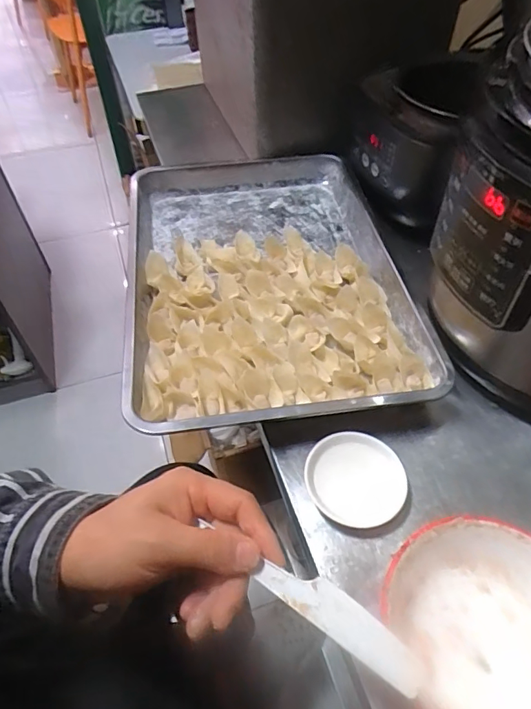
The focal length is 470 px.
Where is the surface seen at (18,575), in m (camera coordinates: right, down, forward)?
(-0.150, 0.134, 0.287)

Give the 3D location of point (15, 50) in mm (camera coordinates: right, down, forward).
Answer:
(-1186, -1441, 2244)

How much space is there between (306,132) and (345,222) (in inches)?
7.34

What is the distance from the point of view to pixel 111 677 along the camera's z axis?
446 millimetres

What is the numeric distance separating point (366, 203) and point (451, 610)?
0.55 m

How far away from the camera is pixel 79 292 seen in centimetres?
163.9

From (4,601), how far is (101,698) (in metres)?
0.21

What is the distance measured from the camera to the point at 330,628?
10.47 inches

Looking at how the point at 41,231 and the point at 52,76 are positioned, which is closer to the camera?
the point at 41,231

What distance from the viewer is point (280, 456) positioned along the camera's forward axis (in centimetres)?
48.5

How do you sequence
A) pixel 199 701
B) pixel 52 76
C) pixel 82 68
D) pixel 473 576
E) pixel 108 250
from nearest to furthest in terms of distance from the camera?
1. pixel 473 576
2. pixel 199 701
3. pixel 108 250
4. pixel 82 68
5. pixel 52 76

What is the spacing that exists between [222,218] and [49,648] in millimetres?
580

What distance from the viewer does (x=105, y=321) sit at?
1.62 metres

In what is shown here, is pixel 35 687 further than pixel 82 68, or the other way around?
pixel 82 68

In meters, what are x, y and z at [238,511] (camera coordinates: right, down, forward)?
(-0.017, 0.099, 0.298)

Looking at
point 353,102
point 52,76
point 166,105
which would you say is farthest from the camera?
point 52,76

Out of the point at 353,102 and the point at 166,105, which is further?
the point at 166,105

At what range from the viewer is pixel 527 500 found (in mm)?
447

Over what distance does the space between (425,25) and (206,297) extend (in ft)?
1.59

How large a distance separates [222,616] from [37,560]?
11.6 cm

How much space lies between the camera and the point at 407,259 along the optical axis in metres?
0.68

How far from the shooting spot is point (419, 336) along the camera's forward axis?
0.53m

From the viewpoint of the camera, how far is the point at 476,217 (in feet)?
1.31
